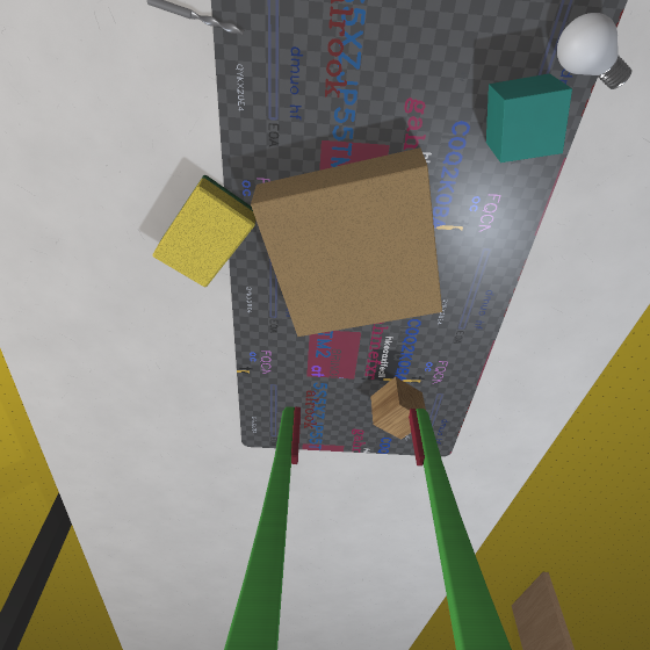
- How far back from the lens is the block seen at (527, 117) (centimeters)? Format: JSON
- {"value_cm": 33.7}
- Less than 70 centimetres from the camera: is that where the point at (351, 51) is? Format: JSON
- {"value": true}
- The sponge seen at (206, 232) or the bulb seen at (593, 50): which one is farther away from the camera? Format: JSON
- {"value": "sponge"}
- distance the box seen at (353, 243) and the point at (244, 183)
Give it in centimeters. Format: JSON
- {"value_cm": 10.8}
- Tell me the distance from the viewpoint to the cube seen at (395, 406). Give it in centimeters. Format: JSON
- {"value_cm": 53.5}
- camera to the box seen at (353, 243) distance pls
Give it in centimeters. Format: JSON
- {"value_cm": 40.7}
